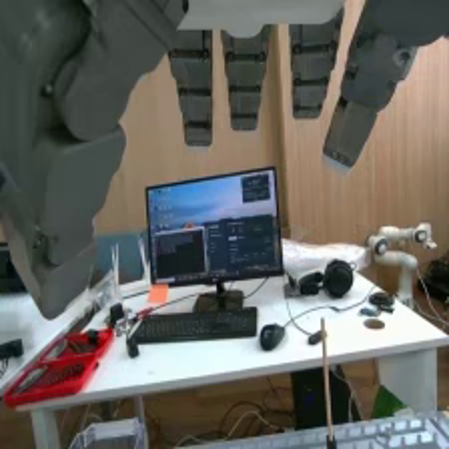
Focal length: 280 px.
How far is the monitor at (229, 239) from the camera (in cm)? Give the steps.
True span ≈ 53.4 cm
Opposite edges: (148, 246), (278, 236)
Span in pixels = √((278 − 148)² + (246 − 236)²) = 130 px
Depth = focal length × true span / span in pixels = 280 × 53.4 / 130 = 115.0 cm
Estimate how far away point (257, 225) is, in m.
1.084
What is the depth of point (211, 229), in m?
1.112
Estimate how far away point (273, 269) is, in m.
1.069
